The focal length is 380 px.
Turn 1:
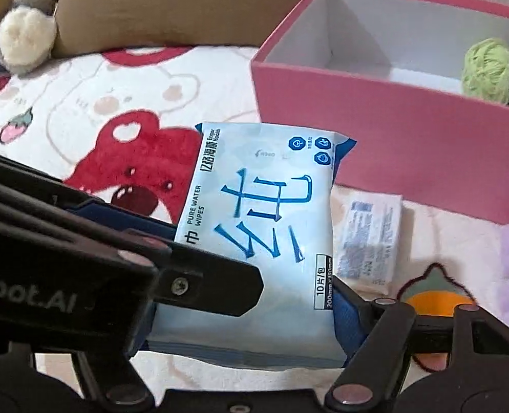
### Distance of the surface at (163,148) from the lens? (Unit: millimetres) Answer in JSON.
{"answer_mm": 388}

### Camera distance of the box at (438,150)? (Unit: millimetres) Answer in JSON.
{"answer_mm": 245}

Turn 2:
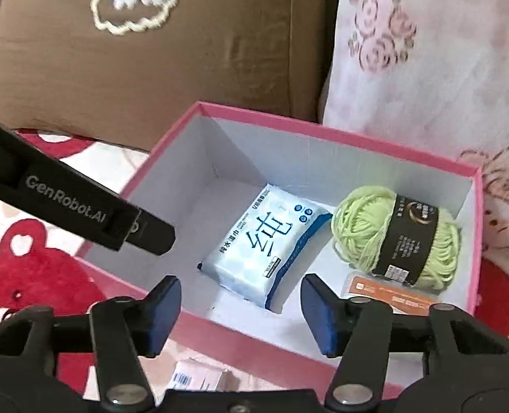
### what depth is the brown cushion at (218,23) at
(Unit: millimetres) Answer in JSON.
{"answer_mm": 331}

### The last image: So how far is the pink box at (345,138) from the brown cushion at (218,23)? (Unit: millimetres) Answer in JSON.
{"answer_mm": 162}

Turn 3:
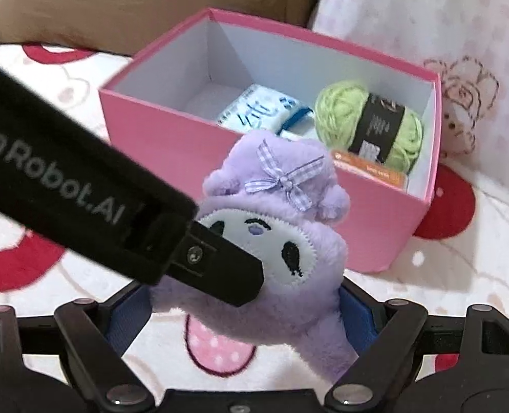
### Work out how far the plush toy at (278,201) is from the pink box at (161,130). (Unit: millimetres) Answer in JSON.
{"answer_mm": 189}

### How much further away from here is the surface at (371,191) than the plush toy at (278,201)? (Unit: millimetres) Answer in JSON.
{"answer_mm": 115}

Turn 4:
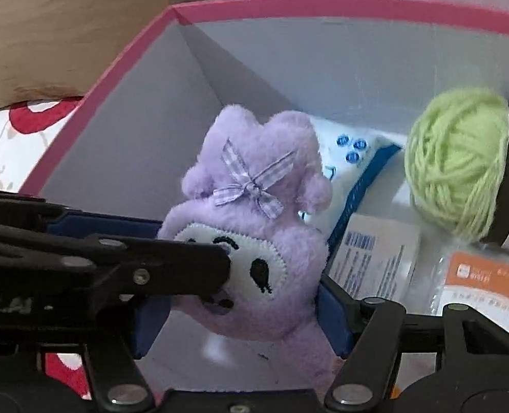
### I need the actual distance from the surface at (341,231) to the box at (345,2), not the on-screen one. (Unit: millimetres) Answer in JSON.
{"answer_mm": 125}

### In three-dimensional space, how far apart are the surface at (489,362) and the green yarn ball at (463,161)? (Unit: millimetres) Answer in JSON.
{"answer_mm": 117}

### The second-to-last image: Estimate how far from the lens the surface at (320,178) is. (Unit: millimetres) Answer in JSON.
{"answer_mm": 147}

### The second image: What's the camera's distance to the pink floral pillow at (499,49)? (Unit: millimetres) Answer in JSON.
{"answer_mm": 232}

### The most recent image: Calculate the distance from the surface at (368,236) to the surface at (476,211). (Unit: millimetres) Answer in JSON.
{"answer_mm": 60}

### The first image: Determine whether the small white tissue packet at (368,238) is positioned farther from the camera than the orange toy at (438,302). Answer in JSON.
{"answer": true}

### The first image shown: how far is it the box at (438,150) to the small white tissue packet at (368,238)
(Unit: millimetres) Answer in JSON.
{"answer_mm": 80}

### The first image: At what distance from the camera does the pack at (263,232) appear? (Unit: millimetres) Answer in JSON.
{"answer_mm": 140}

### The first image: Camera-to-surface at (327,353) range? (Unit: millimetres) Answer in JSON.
{"answer_mm": 115}

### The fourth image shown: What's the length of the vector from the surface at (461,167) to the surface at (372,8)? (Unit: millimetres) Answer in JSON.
{"answer_mm": 93}

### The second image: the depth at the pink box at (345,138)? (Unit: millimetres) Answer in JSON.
{"answer_mm": 334}

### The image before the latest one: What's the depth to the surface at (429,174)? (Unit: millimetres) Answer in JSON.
{"answer_mm": 270}

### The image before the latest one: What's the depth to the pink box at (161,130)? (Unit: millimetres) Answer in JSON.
{"answer_mm": 297}

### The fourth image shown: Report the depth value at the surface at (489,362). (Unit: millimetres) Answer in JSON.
{"answer_mm": 58}

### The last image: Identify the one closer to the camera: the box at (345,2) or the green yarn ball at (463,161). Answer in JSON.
{"answer": "green yarn ball"}

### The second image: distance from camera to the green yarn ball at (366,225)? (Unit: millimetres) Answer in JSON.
{"answer_mm": 316}

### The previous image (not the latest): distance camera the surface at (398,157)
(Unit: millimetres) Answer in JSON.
{"answer_mm": 368}

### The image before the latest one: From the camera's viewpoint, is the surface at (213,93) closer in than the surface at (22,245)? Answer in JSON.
{"answer": false}

